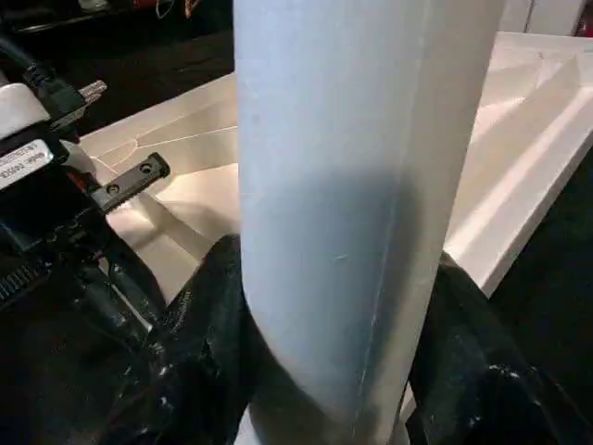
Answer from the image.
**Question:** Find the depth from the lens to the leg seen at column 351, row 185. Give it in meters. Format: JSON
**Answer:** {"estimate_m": 0.051}

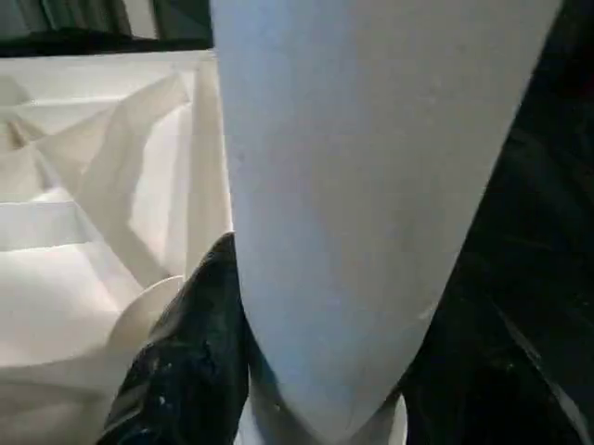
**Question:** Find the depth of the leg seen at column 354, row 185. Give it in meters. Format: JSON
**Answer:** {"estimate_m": 0.050}

